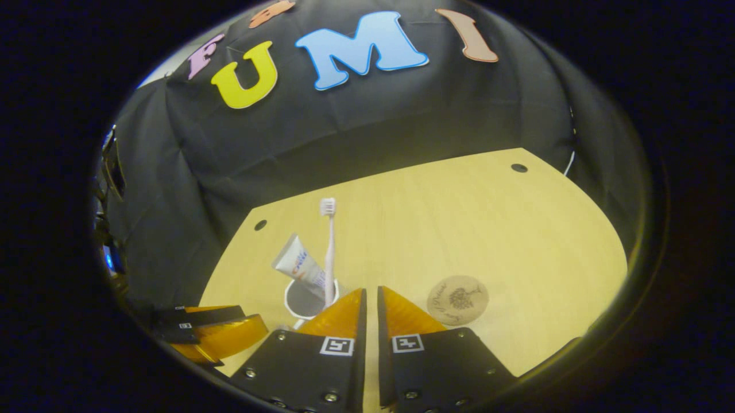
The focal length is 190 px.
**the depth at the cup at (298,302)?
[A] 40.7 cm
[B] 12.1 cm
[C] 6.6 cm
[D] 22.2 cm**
D

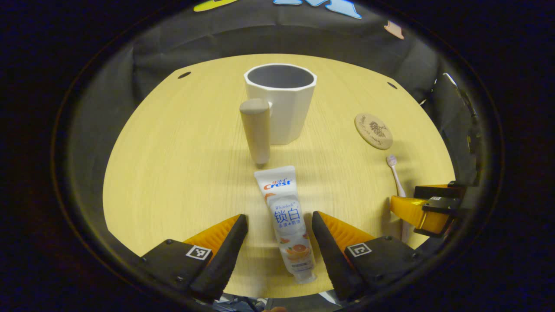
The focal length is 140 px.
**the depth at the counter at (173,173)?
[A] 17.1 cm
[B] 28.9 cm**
A

